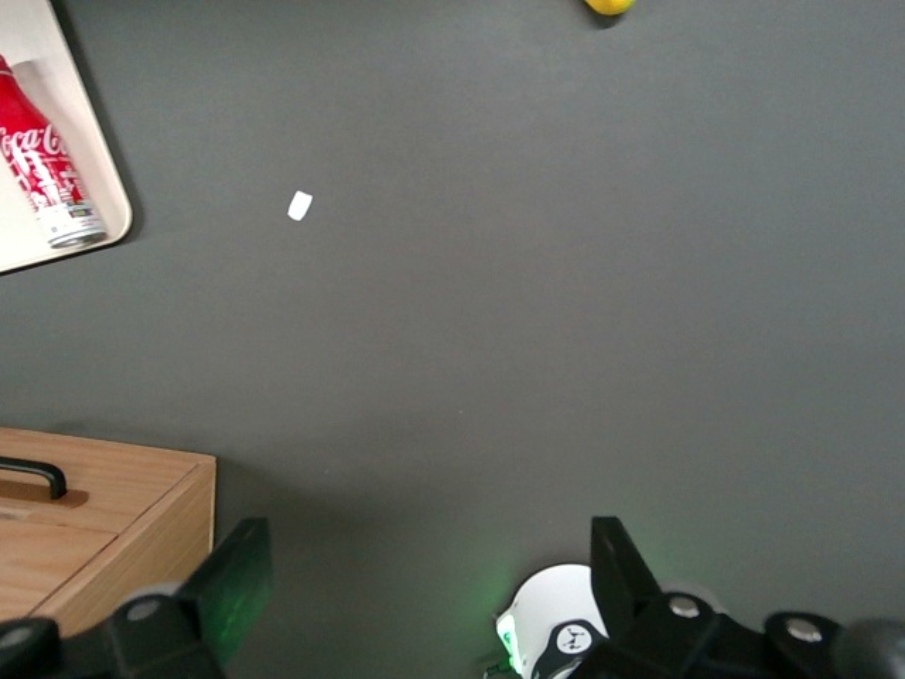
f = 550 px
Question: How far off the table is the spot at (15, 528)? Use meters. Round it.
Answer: 0.18 m

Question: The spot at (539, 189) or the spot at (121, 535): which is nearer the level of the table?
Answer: The spot at (539, 189)

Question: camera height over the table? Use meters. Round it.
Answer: 0.61 m

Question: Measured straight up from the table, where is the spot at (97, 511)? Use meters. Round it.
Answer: 0.14 m

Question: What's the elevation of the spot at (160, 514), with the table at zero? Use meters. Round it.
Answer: 0.13 m

